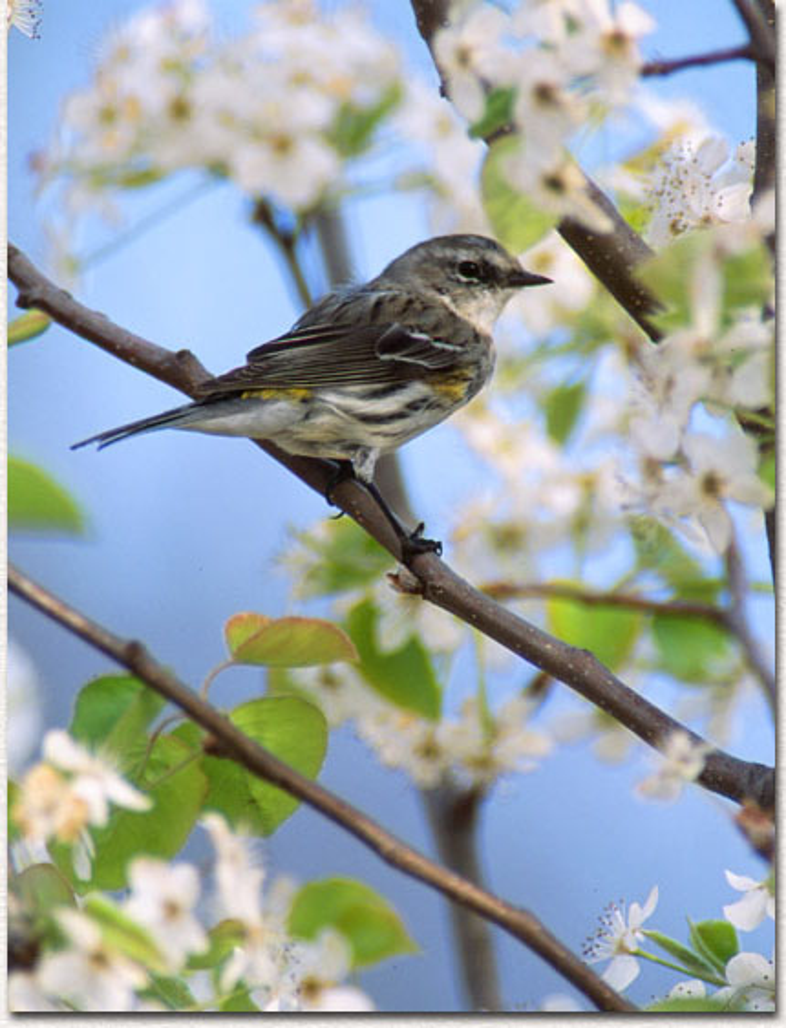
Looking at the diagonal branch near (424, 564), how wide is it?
About 1 centimeter.
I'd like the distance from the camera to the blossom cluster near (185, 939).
It's 45 centimeters away.
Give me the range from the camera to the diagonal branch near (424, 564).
I'd say 59 centimeters.
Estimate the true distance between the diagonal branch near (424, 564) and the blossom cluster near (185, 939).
Just about 17 centimeters.
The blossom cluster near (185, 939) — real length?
Around 8 centimeters long.
